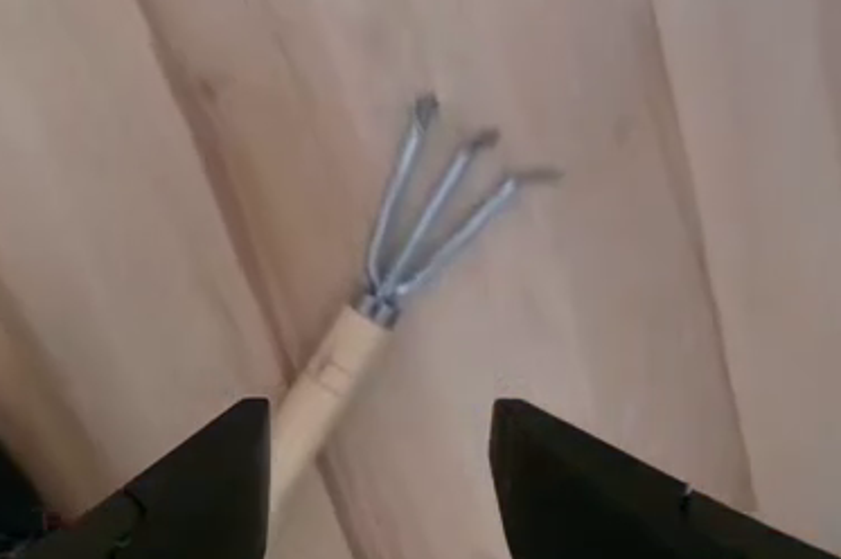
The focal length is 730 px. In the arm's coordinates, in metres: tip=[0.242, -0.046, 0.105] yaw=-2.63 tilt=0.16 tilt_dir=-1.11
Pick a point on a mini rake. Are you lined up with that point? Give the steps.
Mini rake: at (386, 285)
Going straight down, the gripper lands at: (352, 307)
Error right in the picture ≈ 0.010 m
Error up in the picture ≈ 0.006 m
Picture right, in the arm's axes = (cos(yaw), sin(yaw)) = (cos(-2.63), sin(-2.63)) = (-0.872, -0.490)
Picture up, in the arm's axes = (-sin(yaw), cos(yaw)) = (0.490, -0.872)
Move = error right × picture right + error up × picture up = 0.010 × (-0.872, -0.490) + 0.006 × (0.490, -0.872) = (-0.006, -0.010) m
New position = tip + move = (0.242, -0.046) + (-0.006, -0.010) = (0.236, -0.056) m
Length of the move = √((-0.006)² + (-0.010)²) = 0.012 m
Lined up (within 0.02 m)? 0.012 < 0.02, so yes
